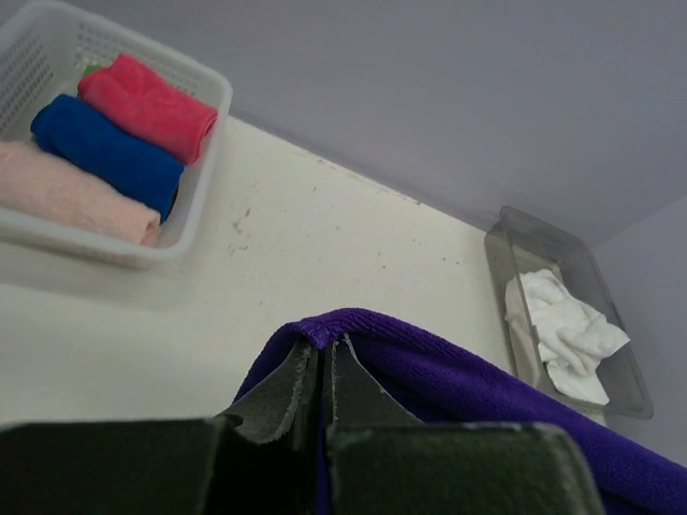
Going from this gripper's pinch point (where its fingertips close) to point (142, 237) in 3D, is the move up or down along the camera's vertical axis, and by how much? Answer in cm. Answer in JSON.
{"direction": "up", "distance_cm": 5.1}

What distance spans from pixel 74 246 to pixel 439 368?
48.9 centimetres

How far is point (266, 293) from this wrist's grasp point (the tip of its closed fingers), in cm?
46.9

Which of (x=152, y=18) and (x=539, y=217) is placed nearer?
(x=152, y=18)

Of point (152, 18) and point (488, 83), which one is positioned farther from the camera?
point (488, 83)

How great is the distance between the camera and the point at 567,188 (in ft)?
2.903

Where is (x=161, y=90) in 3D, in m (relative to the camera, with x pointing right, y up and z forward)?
(-0.242, 0.218, 0.531)

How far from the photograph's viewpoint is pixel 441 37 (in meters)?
0.633

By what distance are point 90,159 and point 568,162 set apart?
814 mm

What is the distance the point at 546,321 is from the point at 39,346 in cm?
82.5

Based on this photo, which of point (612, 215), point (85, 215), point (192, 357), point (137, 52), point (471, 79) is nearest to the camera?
point (85, 215)

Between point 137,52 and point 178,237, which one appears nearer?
point 178,237

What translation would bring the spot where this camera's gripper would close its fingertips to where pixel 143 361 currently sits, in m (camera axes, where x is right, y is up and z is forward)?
(-0.230, -0.091, 0.329)

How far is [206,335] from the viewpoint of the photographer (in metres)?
0.529

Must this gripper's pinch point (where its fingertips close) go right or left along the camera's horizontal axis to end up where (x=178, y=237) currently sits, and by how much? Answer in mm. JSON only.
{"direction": "left", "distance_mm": 184}

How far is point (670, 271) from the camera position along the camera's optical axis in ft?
2.879

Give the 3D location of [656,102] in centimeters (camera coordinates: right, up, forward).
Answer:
(52.6, 27.3, 71.1)

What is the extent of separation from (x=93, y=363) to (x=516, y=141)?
2.499 ft

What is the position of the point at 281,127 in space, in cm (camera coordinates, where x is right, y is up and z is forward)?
(-12.8, 24.9, 77.7)

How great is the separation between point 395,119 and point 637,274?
0.659m

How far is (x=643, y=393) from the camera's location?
2.665ft

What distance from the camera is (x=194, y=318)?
53.3 centimetres

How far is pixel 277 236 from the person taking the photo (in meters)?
0.665

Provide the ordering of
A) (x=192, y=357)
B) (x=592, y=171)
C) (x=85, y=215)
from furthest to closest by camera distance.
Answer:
(x=592, y=171) → (x=192, y=357) → (x=85, y=215)

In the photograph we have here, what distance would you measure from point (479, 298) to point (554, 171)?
0.302 m

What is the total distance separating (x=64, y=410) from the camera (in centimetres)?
41.9

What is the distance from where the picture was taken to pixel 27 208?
0.432m
